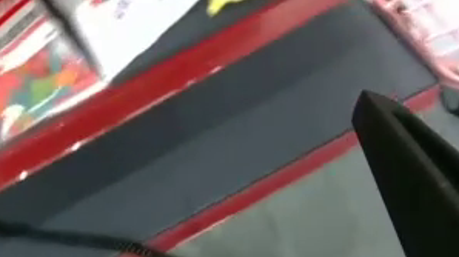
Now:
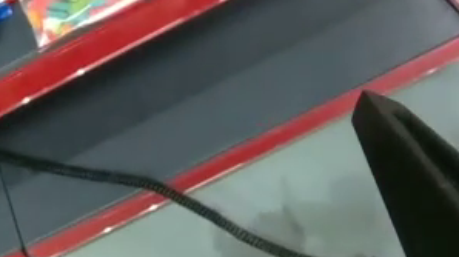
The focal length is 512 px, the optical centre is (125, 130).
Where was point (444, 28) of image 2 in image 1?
[412, 79]
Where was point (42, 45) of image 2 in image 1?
[2, 140]
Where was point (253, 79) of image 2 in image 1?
[225, 136]
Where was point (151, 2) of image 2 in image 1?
[117, 90]
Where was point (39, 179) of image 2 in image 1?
[7, 246]
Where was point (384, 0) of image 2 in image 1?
[351, 53]
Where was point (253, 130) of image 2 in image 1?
[227, 189]
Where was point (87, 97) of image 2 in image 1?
hidden
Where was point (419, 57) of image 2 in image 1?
hidden
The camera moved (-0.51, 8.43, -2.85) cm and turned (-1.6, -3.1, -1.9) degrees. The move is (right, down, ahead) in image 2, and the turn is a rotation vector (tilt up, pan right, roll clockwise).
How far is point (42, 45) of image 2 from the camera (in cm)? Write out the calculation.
Match in image 1: (2, 140)
Lens distortion: small
Corrected for the turn = (2, 140) rotated by (1.6, 3.1, 1.9) degrees = (31, 122)
Disparity in y = 122 - 45 = 77 px
Pixels from centre = 122 - 130 = -8 px
Depth = (focal length * move down - pixels from centre * move ahead) / disparity = (512 * 8.43 - (-8) * (-2.85)) / 77 = (4316.16 - 22.8) / 77 = 4293.36 / 77 = 55.8 cm
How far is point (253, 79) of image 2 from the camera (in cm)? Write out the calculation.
Match in image 1: (225, 136)
Lens distortion: small
Corrected for the turn = (225, 136) rotated by (1.6, 3.1, 1.9) degrees = (254, 126)
Disparity in y = 126 - 79 = 47 px
Pixels from centre = 126 - 130 = -4 px
Depth = (focal length * move down - pixels from centre * move ahead) / disparity = (512 * 8.43 - (-4) * (-2.85)) / 47 = (4316.16 - 11.4) / 47 = 4304.76 / 47 = 91.6 cm
